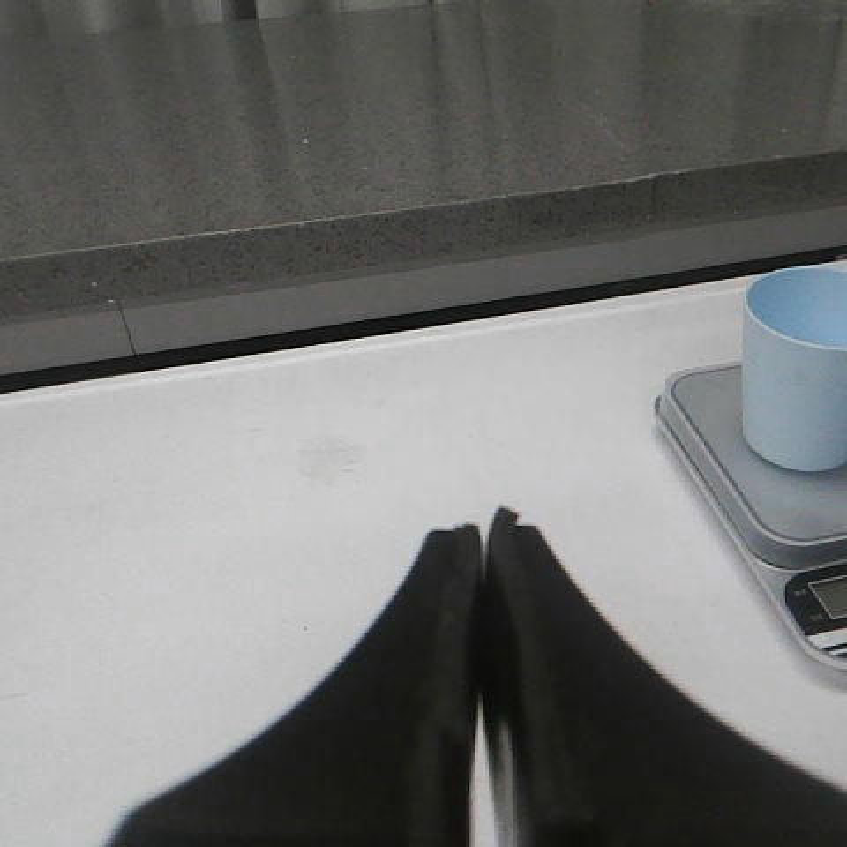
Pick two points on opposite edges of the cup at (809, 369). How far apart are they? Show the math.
Real size ≈ 10.2 cm
Endpoints: (778, 465), (842, 272)
Apparent size = √((842 - 778)² + (465 - 272)²) = 203 px
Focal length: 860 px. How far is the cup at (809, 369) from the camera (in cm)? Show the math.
Depth = focal length × real size / apparent size = 860 × 10.2 / 203 = 43.2 cm
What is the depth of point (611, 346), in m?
0.61
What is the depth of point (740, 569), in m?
0.44
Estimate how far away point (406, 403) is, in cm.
56.6
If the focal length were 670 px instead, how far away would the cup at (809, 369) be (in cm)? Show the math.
Depth = focal length × real size / apparent size = 670 × 10.2 / 203 = 33.7 cm
